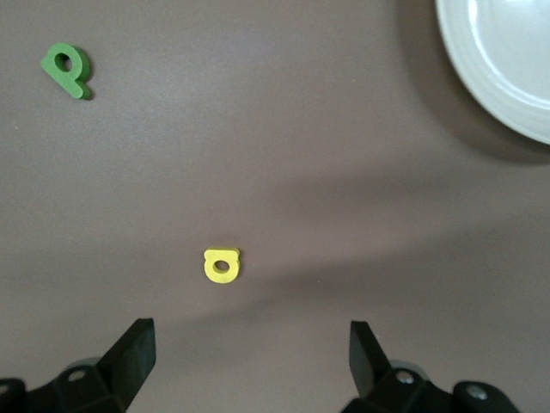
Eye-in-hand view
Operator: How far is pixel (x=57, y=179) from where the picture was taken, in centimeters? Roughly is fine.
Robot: 24 centimeters.
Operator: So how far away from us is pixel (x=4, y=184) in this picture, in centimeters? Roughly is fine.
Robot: 24 centimeters.
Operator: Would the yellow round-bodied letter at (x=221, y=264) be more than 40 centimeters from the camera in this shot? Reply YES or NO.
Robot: NO.
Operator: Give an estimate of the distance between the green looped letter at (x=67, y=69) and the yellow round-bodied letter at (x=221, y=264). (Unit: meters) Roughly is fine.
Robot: 0.17 meters.
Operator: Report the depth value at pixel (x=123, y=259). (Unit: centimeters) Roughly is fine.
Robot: 25 centimeters.
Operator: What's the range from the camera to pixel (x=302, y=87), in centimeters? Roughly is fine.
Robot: 21 centimeters.
